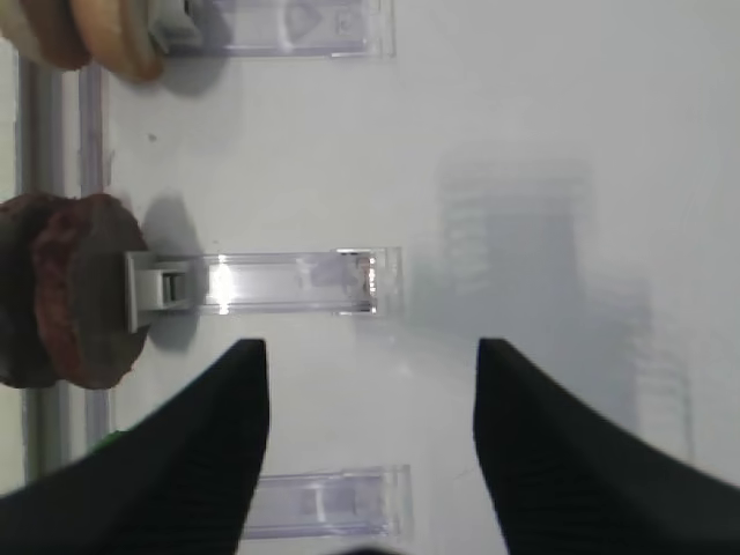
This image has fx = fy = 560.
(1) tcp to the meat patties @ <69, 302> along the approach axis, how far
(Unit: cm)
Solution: Approximately 10.3 cm.
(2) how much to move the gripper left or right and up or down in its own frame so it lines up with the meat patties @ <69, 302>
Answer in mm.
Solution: 121 mm to the left / 32 mm down.
